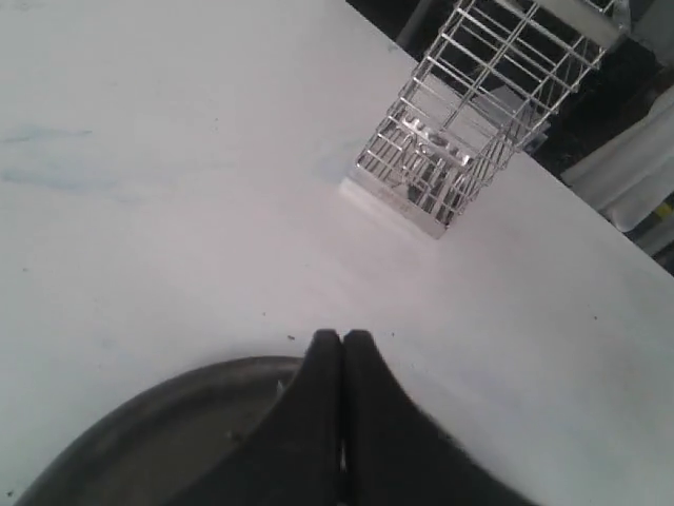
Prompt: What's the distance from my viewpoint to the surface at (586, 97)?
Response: Looks like 130.0 inches.

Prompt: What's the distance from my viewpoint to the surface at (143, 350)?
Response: Looks like 10.2 inches.

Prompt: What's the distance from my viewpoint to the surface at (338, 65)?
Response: Looks like 22.8 inches.

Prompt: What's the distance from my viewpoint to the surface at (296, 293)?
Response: Looks like 12.8 inches.

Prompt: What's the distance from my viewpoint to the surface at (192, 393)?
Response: Looks like 9.4 inches.

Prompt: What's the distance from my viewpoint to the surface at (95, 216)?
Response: Looks like 12.0 inches.

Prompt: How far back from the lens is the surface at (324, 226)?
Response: Somewhere near 15.0 inches.

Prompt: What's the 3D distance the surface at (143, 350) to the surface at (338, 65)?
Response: About 16.3 inches apart.

